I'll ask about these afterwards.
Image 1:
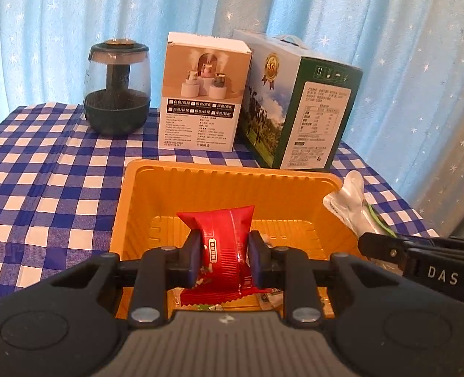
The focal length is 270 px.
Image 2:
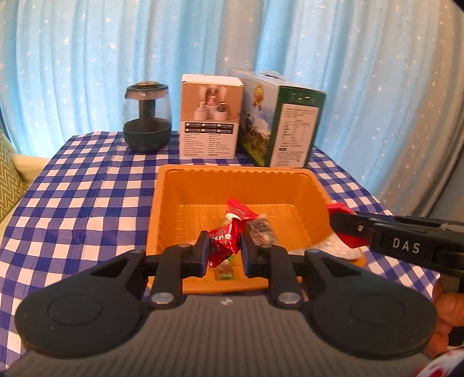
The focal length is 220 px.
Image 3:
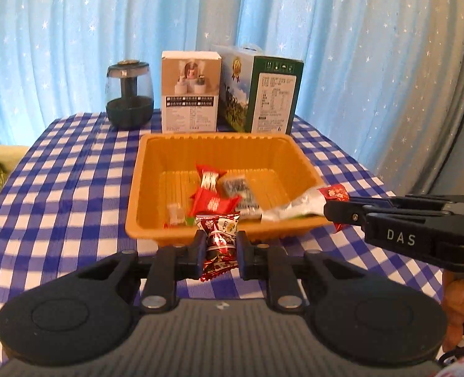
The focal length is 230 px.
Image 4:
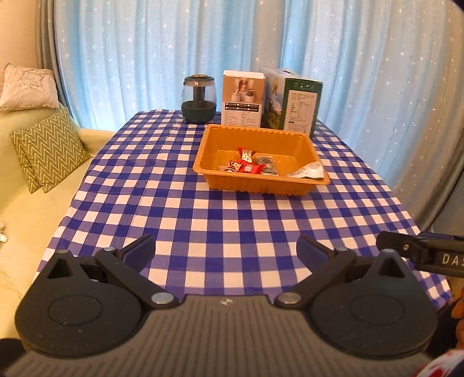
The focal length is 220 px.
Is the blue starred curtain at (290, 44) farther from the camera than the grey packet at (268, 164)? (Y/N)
Y
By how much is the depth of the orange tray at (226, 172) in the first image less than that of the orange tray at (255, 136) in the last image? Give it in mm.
241
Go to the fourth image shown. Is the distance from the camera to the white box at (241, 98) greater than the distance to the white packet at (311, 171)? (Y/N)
Y
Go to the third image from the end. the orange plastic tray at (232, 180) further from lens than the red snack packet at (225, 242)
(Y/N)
Y
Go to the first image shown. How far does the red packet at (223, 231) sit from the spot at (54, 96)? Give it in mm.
857
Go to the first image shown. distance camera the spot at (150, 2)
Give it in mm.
568
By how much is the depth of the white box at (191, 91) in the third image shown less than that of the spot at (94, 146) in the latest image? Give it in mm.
631
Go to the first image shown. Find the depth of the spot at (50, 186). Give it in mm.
322
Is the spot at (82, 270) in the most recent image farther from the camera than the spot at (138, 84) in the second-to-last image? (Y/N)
N
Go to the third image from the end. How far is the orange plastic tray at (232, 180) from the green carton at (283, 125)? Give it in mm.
163
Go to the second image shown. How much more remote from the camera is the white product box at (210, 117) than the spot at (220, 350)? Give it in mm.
418
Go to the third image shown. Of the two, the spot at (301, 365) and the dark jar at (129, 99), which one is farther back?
dark jar at (129, 99)
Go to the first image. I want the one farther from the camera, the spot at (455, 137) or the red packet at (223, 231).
spot at (455, 137)
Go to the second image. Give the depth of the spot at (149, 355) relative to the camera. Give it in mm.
37
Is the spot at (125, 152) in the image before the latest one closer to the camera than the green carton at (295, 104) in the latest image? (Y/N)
Y
